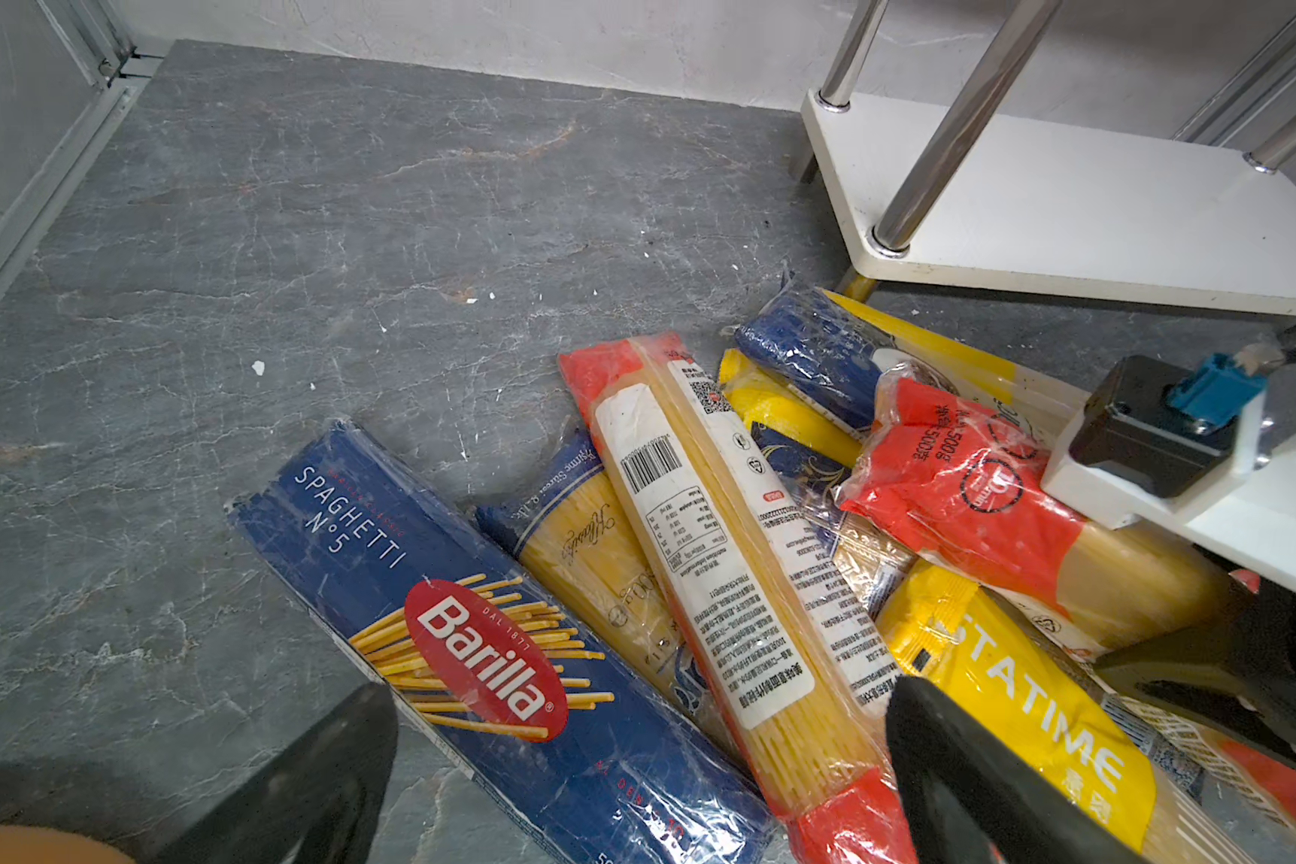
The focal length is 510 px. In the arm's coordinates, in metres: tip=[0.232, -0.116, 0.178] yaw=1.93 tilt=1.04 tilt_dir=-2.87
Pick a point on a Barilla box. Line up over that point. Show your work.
Barilla box: at (593, 762)
Where the gripper would land: (593, 750)
Error right in the image ≈ 0.001 m
Error up in the image ≈ -0.004 m
Image right, in the arm's axes = (cos(yaw), sin(yaw)) = (cos(1.93), sin(1.93)) = (-0.352, 0.936)
Image up, in the arm's axes = (-sin(yaw), cos(yaw)) = (-0.936, -0.352)
Move = error right · image right + error up · image up = 0.001 · (-0.352, 0.936) + (-0.004) · (-0.936, -0.352) = (0.003, 0.002) m
Goal = tip + move = (0.232, -0.116) + (0.003, 0.002) = (0.235, -0.114) m
Distance to move = √(0.003² + 0.002²) = 0.004 m
Lined up to begin with (within 0.02 m)? 0.004 < 0.02, so yes
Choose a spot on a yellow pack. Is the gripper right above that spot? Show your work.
Yellow pack: at (954, 641)
Where the gripper would land: (593, 750)
Error right in the image ≈ 0.171 m
Error up in the image ≈ 0.042 m
Image right, in the arm's axes = (cos(yaw), sin(yaw)) = (cos(1.93), sin(1.93)) = (-0.352, 0.936)
Image up, in the arm's axes = (-sin(yaw), cos(yaw)) = (-0.936, -0.352)
Move = error right · image right + error up · image up = 0.171 · (-0.352, 0.936) + 0.042 · (-0.936, -0.352) = (-0.100, 0.145) m
Goal = tip + move = (0.232, -0.116) + (-0.100, 0.145) = (0.132, 0.029) m
Distance to move = √((-0.100)² + 0.145²) = 0.176 m
Lined up (within 0.02 m)? 0.176 ≥ 0.02, so no
